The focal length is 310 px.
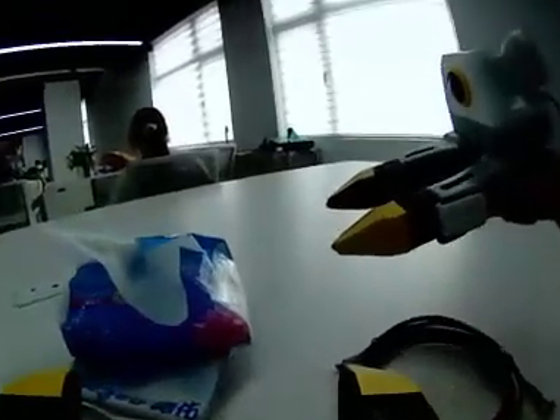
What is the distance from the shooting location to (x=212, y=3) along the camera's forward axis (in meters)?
3.295

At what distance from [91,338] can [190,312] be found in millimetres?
75

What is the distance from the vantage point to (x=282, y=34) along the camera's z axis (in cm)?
276.4

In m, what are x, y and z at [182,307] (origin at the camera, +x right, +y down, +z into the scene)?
(-0.061, 0.063, 0.185)

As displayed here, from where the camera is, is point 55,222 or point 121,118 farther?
point 121,118

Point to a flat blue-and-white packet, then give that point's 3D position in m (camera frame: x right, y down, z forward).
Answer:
(149, 401), at (-0.071, 0.112, 0.143)

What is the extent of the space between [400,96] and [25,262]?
2.442 metres

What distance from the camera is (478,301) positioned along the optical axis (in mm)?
266

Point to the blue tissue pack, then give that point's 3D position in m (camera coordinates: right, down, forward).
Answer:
(152, 309), at (-0.082, 0.065, 0.182)

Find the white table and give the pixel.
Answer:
(297, 251)

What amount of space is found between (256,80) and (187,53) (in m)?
1.522

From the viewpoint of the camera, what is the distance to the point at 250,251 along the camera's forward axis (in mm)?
448

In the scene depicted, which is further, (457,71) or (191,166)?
(191,166)

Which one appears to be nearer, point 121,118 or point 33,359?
point 33,359

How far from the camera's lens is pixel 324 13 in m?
2.398

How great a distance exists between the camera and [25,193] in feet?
7.061

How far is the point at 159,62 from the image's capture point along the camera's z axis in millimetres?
4346

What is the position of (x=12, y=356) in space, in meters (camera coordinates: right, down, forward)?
(-0.234, 0.133, 0.178)

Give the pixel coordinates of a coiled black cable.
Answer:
(459,361)

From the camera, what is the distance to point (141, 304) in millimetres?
181

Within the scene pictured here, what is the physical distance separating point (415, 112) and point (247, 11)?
2.082 m
